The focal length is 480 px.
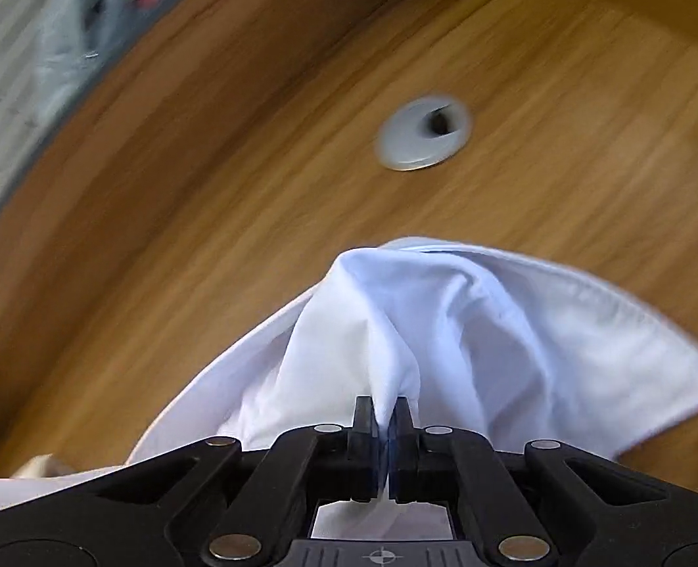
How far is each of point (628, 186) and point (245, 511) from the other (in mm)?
235

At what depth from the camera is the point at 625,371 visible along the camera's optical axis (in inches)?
6.04

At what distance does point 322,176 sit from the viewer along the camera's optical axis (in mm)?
329

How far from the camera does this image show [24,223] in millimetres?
345

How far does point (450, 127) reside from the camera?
290 mm

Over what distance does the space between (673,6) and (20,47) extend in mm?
449

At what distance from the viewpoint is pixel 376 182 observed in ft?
0.995

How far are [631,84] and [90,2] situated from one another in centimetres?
36.5

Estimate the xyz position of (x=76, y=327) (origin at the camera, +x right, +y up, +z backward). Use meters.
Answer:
(-0.267, -0.042, -0.432)

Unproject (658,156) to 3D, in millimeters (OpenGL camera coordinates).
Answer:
(160, 67, -216)

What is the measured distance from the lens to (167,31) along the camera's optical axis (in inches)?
12.45

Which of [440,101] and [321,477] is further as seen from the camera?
[440,101]

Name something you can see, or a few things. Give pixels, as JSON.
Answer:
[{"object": "round grey cable grommet", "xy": [424, 133]}]

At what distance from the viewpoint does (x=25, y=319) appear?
39.6 centimetres

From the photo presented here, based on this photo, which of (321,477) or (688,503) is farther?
(321,477)

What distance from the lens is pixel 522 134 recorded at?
0.263 metres

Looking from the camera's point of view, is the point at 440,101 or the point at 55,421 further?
the point at 55,421

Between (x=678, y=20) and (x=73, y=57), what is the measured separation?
1.384 ft
